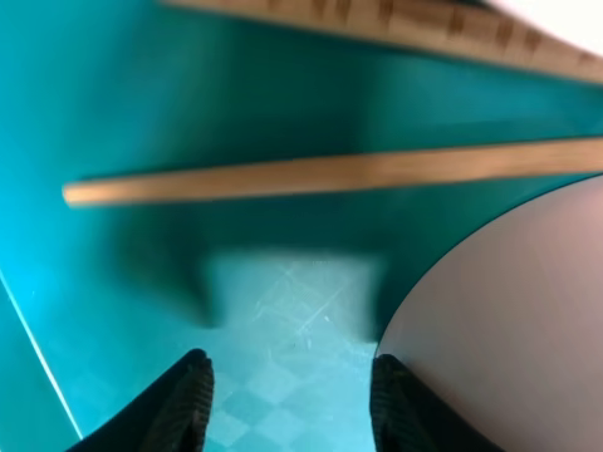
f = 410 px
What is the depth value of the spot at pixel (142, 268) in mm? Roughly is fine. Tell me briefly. 104 millimetres or so.
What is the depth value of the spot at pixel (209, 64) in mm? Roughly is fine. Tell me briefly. About 83 millimetres.
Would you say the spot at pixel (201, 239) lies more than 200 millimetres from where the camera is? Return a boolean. False
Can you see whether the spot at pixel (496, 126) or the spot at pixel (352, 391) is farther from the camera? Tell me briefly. The spot at pixel (352, 391), I'd say.
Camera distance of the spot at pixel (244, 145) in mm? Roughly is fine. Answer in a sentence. That's 90 millimetres.
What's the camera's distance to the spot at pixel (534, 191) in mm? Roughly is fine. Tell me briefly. 92 millimetres from the camera.
